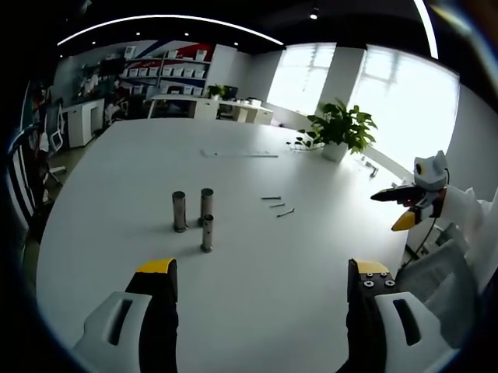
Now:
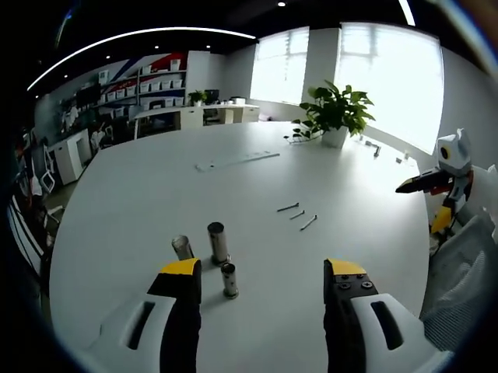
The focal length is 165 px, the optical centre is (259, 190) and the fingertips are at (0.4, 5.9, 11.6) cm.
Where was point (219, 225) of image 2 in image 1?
[209, 191]
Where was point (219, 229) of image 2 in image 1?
[209, 193]
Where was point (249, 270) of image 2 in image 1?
[226, 235]
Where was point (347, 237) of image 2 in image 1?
[318, 232]
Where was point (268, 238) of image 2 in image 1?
[247, 217]
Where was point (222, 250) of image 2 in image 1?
[208, 210]
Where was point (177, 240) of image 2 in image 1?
[175, 192]
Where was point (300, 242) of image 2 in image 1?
[275, 227]
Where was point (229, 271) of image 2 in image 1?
[210, 220]
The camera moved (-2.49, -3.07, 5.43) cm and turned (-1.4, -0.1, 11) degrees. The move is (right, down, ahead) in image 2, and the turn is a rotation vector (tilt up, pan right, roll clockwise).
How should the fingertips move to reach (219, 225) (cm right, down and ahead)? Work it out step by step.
Same point in image 1: (209, 191)
Lens distortion: small
Corrected for the turn = (209, 191) rotated by (1.4, 0.1, -11) degrees = (210, 196)
Disparity in y = 196 - 225 = -29 px
Pixels from centre = 196 - 190 = 6 px
Depth = (focal length · move down - pixels from centre · move ahead) / disparity = (165 · (-3.07) - 6 · 5.43) / (-29) = (-506.55 - 32.58) / (-29) = -539.13 / (-29) = 18.6 cm
Right of the camera ≈ -4.7 cm
Down from the camera ≈ 4.2 cm
Offset = (right, down, depth) - fingertips = (-4.7, 4.2, 18.6) - (0.4, 5.9, 11.6) = (-5.1, -1.7, 7.0) cm
Between the fingers? no
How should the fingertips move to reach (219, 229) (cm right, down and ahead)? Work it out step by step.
Same point in image 1: (209, 193)
Lens distortion: small
Corrected for the turn = (209, 193) rotated by (1.4, 0.1, -11) degrees = (210, 198)
Disparity in y = 198 - 229 = -31 px
Pixels from centre = 198 - 190 = 8 px
Depth = (focal length · move down - pixels from centre · move ahead) / disparity = (165 · (-3.07) - 8 · 5.43) / (-31) = (-506.55 - 43.44) / (-31) = -549.99 / (-31) = 17.7 cm
Right of the camera ≈ -4.4 cm
Down from the camera ≈ 4.4 cm
Offset = (right, down, depth) - fingertips = (-4.4, 4.4, 17.7) - (0.4, 5.9, 11.6) = (-4.8, -1.5, 6.1) cm
Between the fingers? no
